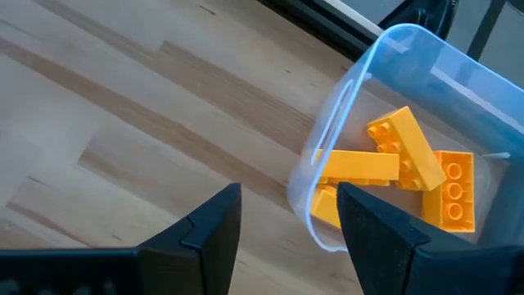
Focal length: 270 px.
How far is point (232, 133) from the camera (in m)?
0.21
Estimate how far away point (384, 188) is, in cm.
23.0
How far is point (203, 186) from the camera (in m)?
0.20
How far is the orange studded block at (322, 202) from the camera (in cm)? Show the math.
True size ~ 2.7 cm
Edges: (321, 184), (325, 222)
Apparent size = sqrt((325 - 321)**2 + (222 - 184)**2) = 38 px
Distance = focal length * true size / apparent size = 270 * 2.7 / 38 = 19.2 cm
